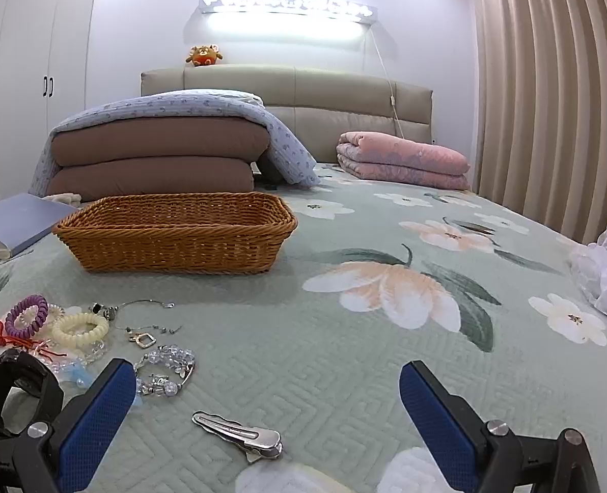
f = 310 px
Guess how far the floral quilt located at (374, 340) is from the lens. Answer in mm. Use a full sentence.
From the viewpoint of this photo, the floral quilt located at (374, 340) is 252 mm away.
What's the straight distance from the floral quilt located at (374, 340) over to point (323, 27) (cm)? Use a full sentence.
The actual distance between the floral quilt located at (374, 340) and point (323, 27) is close to 221.0 cm.
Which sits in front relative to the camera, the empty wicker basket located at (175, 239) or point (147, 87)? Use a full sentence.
For the empty wicker basket located at (175, 239) versus point (147, 87), closer to the camera is the empty wicker basket located at (175, 239).
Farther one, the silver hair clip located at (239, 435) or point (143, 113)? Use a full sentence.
Of the silver hair clip located at (239, 435) and point (143, 113), the camera is farther from point (143, 113).
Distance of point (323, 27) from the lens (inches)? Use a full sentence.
The depth of point (323, 27) is 70.0 in.
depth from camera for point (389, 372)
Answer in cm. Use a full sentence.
From the viewpoint of this photo, point (389, 372) is 21.4 cm away.
